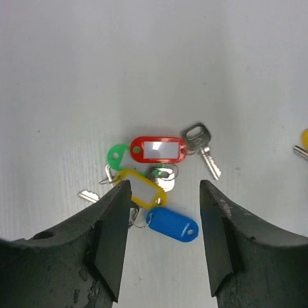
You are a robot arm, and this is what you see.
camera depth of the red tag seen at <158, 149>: 20.8 centimetres
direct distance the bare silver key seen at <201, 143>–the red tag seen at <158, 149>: 3.9 centimetres
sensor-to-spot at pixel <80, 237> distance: 7.1 centimetres
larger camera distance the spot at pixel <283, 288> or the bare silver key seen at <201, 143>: the bare silver key seen at <201, 143>
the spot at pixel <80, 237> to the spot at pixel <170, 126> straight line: 15.6 centimetres
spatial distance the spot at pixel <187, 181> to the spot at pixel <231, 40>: 13.2 centimetres
